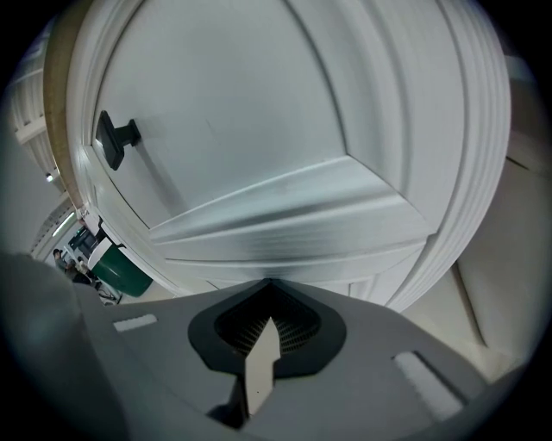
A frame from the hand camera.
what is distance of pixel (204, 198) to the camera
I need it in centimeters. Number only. 9.6
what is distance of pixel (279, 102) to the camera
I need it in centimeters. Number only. 4.9
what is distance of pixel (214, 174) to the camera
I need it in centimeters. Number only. 8.0
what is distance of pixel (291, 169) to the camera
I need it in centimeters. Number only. 7.2
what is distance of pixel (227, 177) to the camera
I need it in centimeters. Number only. 8.0
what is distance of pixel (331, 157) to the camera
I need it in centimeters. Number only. 6.8
